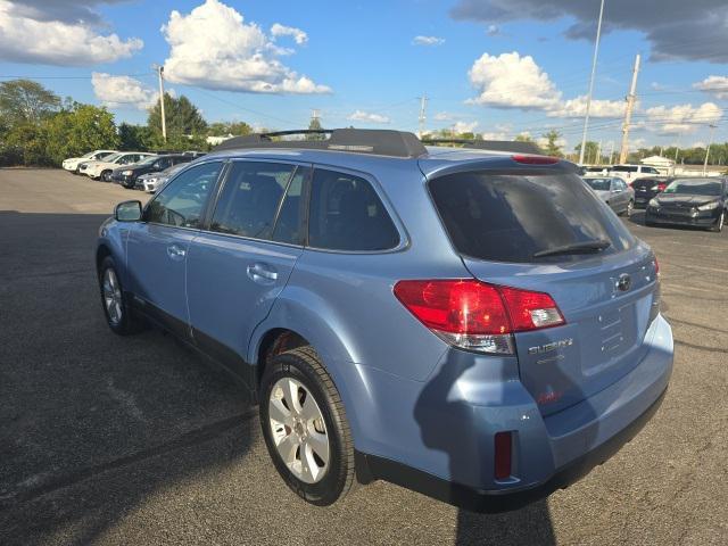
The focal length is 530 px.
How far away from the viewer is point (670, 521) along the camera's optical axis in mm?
2541

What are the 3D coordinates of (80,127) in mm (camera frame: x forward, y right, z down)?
(45750, -24413, -12475)

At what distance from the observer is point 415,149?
2561 mm

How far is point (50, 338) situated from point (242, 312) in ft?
9.65

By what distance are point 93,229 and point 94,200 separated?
8240 millimetres

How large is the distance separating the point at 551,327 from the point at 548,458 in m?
0.50

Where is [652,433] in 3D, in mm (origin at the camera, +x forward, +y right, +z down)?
(3359, 1821, 1017)

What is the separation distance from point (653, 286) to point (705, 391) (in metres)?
1.84

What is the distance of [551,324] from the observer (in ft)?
6.84

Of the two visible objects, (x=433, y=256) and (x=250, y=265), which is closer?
(x=433, y=256)

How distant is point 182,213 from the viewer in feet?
12.6

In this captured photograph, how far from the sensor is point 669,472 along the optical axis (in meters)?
2.94

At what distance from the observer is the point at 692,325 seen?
18.4 ft

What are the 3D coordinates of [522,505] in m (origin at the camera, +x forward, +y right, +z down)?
(2.05, 0.61, 0.90)

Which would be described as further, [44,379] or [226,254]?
[44,379]

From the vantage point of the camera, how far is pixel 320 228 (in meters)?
2.67

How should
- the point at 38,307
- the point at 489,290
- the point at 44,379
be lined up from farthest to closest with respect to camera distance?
the point at 38,307 → the point at 44,379 → the point at 489,290

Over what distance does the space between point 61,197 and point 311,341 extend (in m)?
21.5

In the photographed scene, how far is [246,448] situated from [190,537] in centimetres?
74

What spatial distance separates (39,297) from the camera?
20.5 ft

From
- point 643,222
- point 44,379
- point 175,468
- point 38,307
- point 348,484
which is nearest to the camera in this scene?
point 348,484

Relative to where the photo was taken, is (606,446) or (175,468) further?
(175,468)

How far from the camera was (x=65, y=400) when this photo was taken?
12.0 ft
